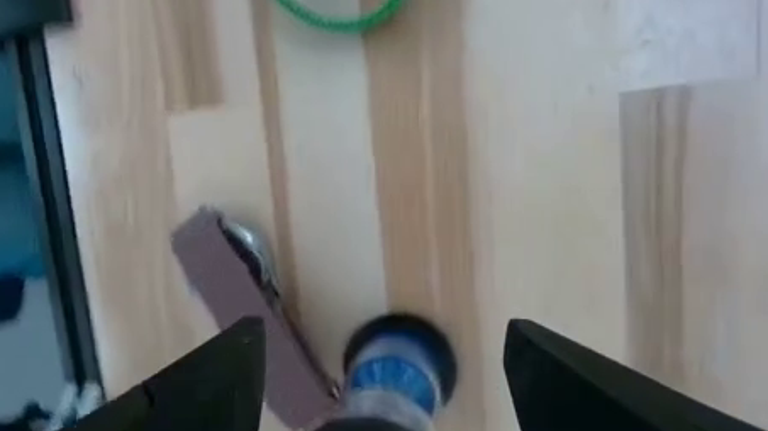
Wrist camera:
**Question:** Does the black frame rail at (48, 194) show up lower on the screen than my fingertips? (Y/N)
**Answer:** N

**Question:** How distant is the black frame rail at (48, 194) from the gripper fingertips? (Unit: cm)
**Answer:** 20.9 cm

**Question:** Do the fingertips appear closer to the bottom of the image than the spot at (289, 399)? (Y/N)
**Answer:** N

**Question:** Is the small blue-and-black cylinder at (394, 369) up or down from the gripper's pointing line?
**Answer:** down

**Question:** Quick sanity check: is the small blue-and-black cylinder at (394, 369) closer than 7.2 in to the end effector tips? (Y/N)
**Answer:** Y

